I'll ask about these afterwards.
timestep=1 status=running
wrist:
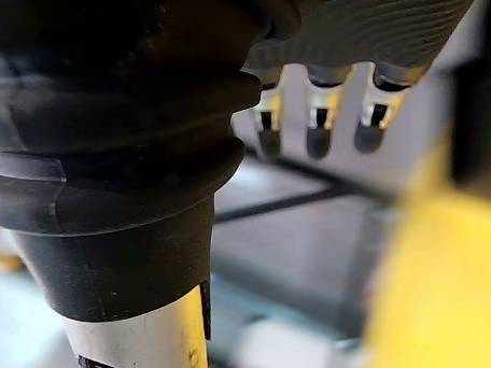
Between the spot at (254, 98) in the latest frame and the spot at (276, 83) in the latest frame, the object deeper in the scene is the spot at (276, 83) in the latest frame.
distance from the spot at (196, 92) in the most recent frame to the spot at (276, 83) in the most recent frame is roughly 3 in
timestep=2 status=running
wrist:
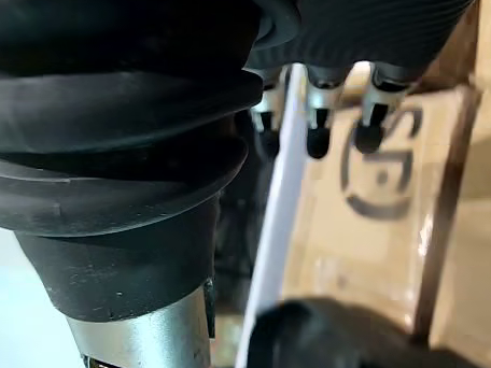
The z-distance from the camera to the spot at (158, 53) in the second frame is 2 in.
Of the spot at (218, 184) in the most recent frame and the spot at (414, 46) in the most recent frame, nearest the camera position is the spot at (218, 184) in the most recent frame.
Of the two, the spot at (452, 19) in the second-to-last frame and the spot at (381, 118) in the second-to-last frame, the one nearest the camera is the spot at (452, 19) in the second-to-last frame.
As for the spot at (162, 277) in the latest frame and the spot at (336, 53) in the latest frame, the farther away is the spot at (336, 53) in the latest frame.
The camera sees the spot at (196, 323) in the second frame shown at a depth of 3 in.
